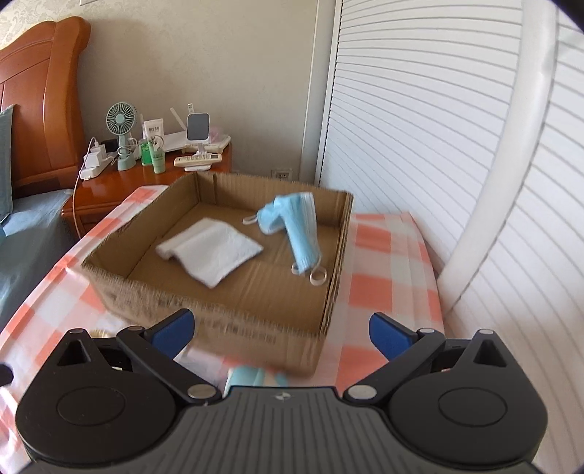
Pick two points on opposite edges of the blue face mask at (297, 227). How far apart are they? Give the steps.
Real span ≈ 8.4 cm
Opposite edges: (271, 202), (320, 250)
Span in pixels = √((320 − 271)² + (250 − 202)²) = 69 px
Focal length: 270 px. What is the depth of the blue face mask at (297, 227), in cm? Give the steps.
Distance = focal length × real span / span in pixels = 270 × 8.4 / 69 = 32.9 cm
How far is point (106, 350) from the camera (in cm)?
7.3
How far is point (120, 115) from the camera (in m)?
0.632
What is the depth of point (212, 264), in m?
0.321
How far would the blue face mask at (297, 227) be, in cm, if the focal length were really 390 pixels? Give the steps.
Distance = focal length × real span / span in pixels = 390 × 8.4 / 69 = 47.5 cm
